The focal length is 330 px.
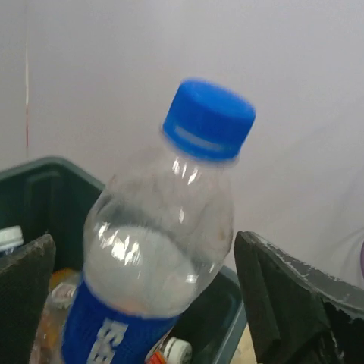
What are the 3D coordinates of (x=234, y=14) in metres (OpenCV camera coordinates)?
(0.076, -0.242, 0.475)

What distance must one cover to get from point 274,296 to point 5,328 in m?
0.082

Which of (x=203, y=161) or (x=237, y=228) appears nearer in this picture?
(x=203, y=161)

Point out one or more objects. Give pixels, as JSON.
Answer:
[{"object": "Pepsi bottle", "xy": [159, 228]}]

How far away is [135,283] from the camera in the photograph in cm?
12.9

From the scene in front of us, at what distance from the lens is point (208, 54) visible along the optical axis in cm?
51.6

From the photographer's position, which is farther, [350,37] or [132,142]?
[132,142]

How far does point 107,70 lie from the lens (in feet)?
1.963

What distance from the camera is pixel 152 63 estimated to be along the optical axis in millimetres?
559

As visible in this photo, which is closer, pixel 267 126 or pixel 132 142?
pixel 267 126

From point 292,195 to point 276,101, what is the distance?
16.6cm

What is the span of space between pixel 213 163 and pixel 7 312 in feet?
0.268

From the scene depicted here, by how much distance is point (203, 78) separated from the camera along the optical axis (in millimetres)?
537

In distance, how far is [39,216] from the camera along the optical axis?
1.250ft

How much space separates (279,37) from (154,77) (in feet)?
0.701

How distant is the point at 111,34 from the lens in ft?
1.847

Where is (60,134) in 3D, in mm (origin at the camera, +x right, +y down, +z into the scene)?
(-273, -106, 719)

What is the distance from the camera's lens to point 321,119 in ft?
1.630
